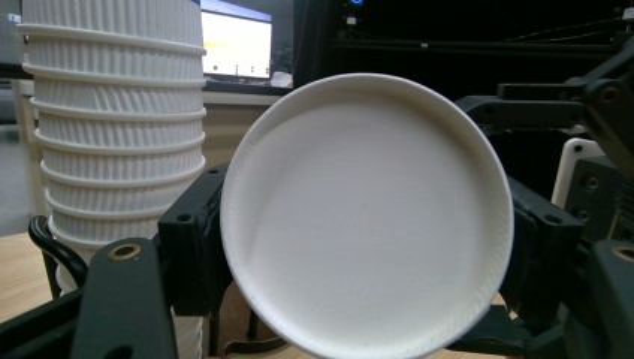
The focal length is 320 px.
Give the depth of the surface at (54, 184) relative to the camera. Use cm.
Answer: 15.3 cm
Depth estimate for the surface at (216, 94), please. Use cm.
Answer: 152.3 cm
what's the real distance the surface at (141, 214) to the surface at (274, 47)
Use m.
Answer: 2.166 m
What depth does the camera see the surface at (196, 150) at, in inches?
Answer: 7.0 in
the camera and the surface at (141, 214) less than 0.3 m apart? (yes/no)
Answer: yes
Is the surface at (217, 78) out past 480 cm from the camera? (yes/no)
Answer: no
